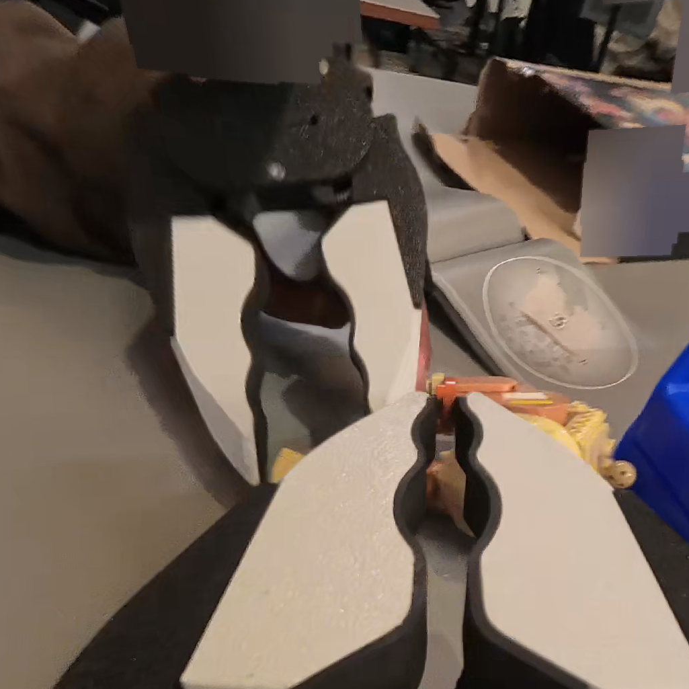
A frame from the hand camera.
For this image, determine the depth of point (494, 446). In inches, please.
4.0

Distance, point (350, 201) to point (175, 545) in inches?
5.5

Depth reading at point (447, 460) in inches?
7.1

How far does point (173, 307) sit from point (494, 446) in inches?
5.2

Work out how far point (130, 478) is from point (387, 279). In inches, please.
5.0

